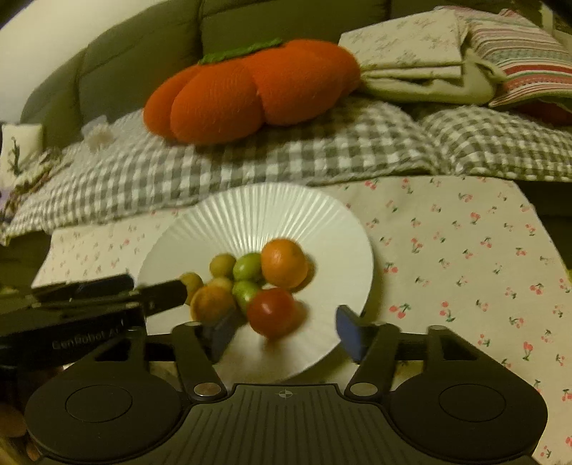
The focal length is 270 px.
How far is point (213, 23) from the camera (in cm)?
61.1
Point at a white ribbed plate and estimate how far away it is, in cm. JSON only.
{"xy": [271, 211], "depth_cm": 28.2}
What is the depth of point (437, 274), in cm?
22.3
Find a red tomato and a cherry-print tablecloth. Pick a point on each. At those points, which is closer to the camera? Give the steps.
Red tomato: pixel (272, 312), depth: about 18.4 cm
Cherry-print tablecloth: pixel (464, 258), depth: about 22.6 cm
Depths: 18.4 < 22.6
Answer: red tomato
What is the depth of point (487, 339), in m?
0.169
